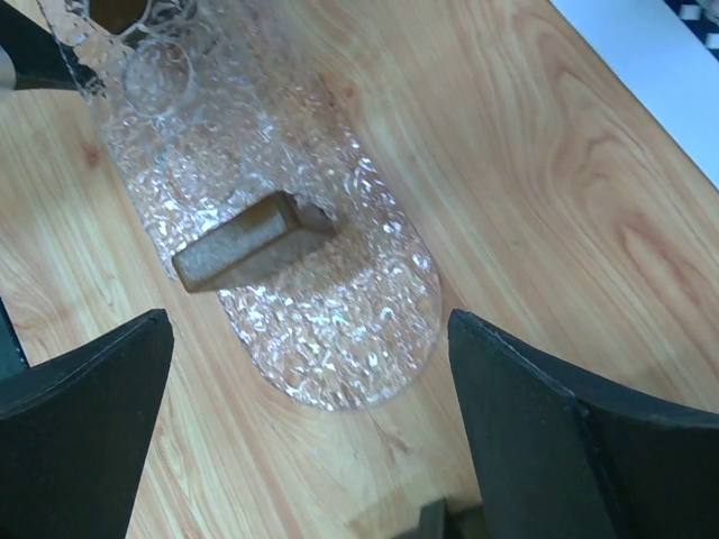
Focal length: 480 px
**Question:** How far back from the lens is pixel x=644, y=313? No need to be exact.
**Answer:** roughly 24 centimeters

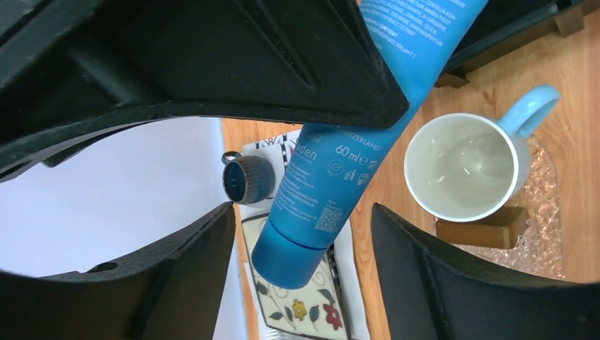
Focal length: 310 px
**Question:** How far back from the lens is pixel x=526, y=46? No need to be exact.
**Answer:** roughly 28 centimeters

